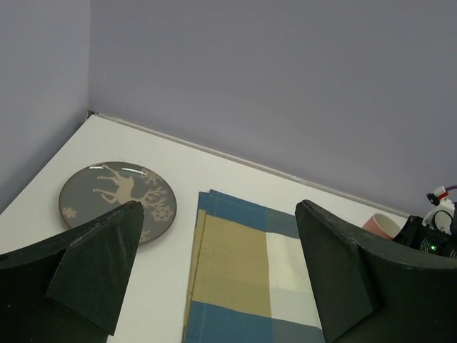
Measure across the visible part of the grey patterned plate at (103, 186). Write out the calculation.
True span ≈ 21.3 cm
Opposite edges: (64, 187), (175, 213)
Span in pixels = √((175 − 64)² + (213 − 187)²) = 114 px
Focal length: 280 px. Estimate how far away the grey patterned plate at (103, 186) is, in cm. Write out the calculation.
Depth = focal length × true span / span in pixels = 280 × 21.3 / 114 = 52.3 cm
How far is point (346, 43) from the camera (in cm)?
61.3
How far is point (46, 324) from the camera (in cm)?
7.4
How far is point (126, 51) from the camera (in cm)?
65.9
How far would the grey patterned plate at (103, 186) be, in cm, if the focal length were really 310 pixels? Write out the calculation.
Depth = focal length × true span / span in pixels = 310 × 21.3 / 114 = 57.9 cm
